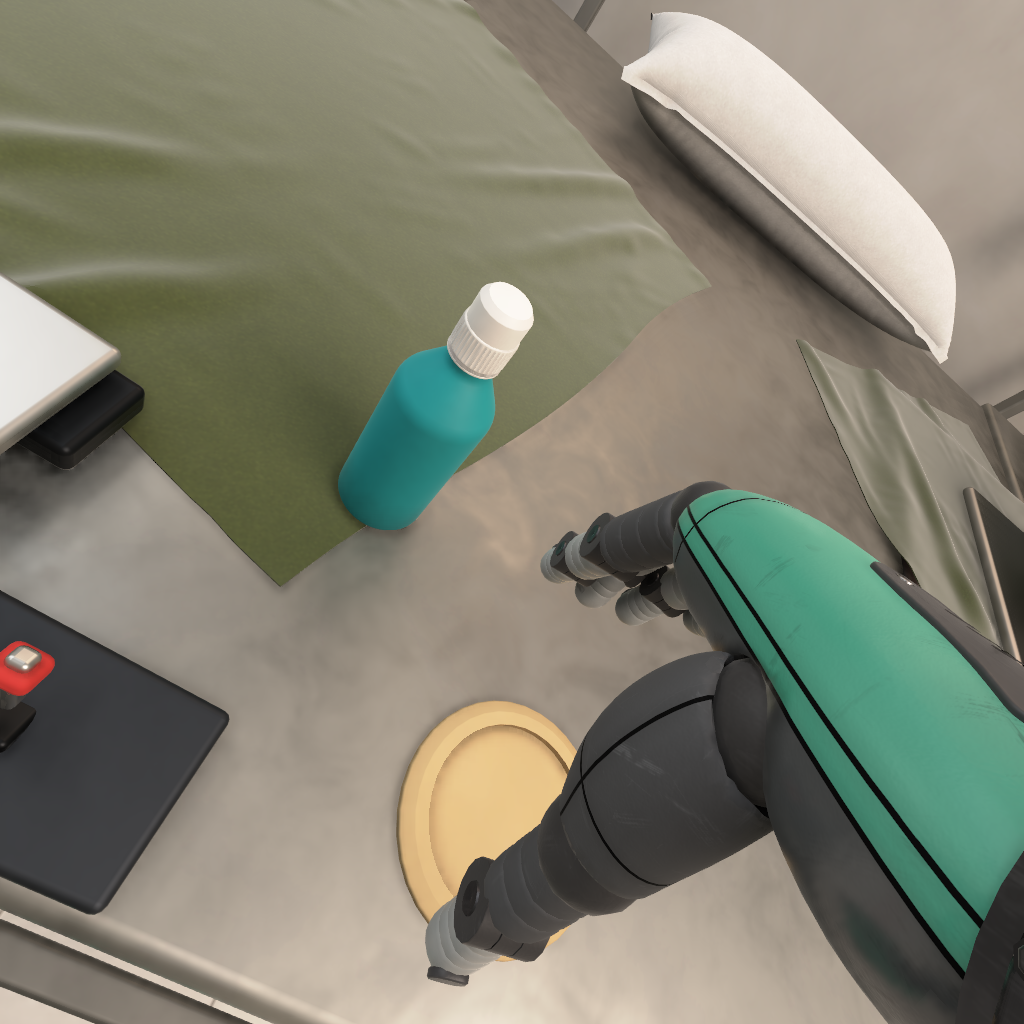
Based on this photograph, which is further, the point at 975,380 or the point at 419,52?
the point at 975,380

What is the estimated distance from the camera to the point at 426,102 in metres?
0.712

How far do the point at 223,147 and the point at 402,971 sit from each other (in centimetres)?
60.0

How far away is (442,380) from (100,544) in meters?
0.203

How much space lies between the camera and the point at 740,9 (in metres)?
1.544

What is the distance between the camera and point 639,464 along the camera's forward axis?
60.6 centimetres

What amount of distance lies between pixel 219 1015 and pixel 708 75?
1182mm

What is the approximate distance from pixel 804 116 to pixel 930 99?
3.157ft

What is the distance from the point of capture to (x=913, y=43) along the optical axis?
148.9 cm

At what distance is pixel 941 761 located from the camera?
0.217 ft

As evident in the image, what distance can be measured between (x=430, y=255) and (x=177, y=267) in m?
0.236

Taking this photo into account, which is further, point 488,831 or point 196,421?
point 196,421

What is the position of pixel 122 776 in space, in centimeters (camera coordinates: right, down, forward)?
(-17.1, 11.6, 26.5)

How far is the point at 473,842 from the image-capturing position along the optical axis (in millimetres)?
350

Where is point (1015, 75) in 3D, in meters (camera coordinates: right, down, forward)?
(1.229, -1.066, 1.473)

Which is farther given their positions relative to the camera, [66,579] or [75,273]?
[75,273]

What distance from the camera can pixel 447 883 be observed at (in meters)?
0.332

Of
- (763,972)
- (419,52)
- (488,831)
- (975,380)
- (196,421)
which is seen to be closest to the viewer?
(488,831)

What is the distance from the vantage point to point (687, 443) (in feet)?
2.201

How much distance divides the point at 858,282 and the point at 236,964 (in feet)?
4.133

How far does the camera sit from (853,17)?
149.0cm

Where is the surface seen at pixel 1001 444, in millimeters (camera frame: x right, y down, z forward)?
(1061, -146, 1308)

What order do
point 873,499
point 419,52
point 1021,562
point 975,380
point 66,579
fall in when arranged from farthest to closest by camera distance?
point 975,380 → point 1021,562 → point 873,499 → point 419,52 → point 66,579
